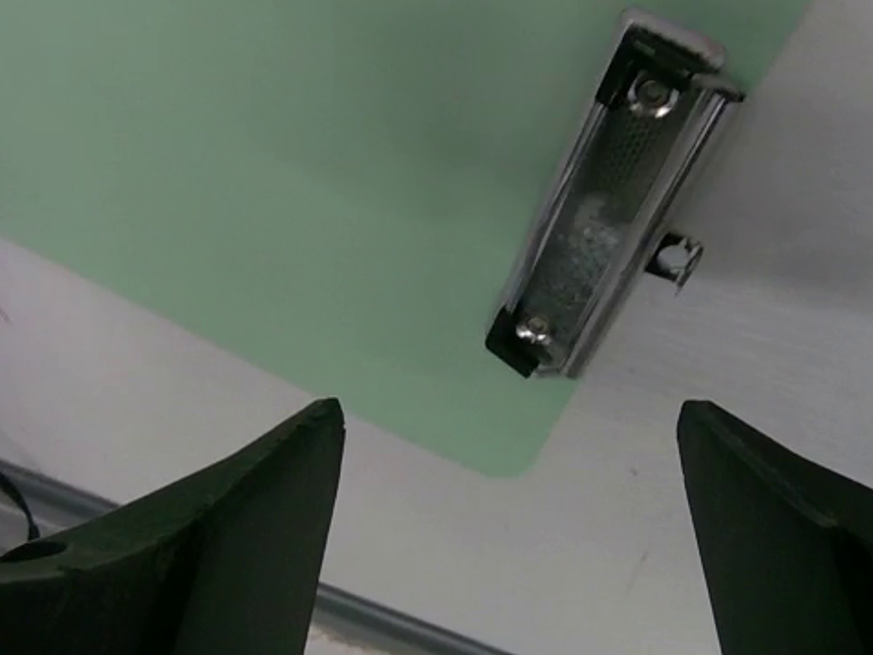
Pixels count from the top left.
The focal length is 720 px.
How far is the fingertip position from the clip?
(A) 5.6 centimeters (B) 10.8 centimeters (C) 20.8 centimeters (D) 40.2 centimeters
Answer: A
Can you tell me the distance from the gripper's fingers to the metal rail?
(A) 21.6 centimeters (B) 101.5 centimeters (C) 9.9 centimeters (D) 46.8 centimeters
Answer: A
